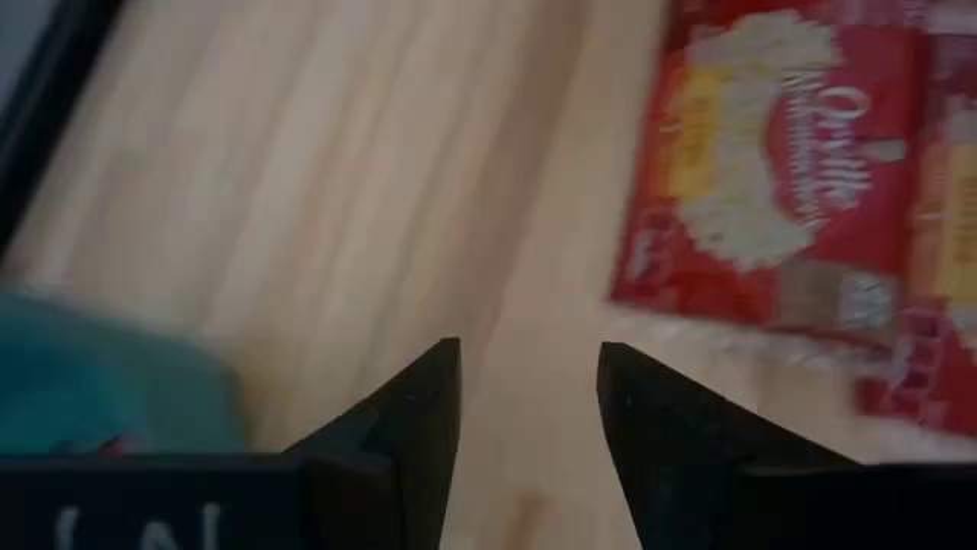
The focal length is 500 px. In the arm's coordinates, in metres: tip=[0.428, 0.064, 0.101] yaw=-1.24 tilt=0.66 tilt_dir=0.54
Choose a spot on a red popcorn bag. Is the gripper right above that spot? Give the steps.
Red popcorn bag: at (924, 391)
Where the gripper would land: (557, 397)
Error right in the picture ≈ 0.136 m
Error up in the picture ≈ 0.000 m
Picture right, in the arm's axes = (cos(yaw), sin(yaw)) = (cos(-1.24), sin(-1.24)) = (0.325, -0.946)
Picture up, in the arm's axes = (-sin(yaw), cos(yaw)) = (0.946, 0.325)
Move = error right × picture right + error up × picture up = 0.136 × (0.325, -0.946) + 0.000 × (0.946, 0.325) = (0.044, -0.129) m
Goal = tip + move = (0.428, 0.064) + (0.044, -0.129) = (0.472, -0.065) m
Length of the move = √(0.044² + (-0.129)²) = 0.136 m
Lined up (within 0.02 m)? 0.136 ≥ 0.02, so no
